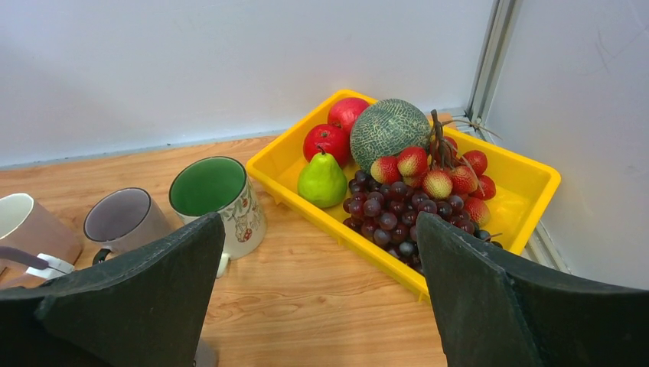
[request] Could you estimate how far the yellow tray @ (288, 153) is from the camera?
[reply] about 55.3 centimetres
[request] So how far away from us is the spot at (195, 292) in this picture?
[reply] about 11.8 centimetres
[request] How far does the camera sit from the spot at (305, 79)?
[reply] about 59.2 centimetres
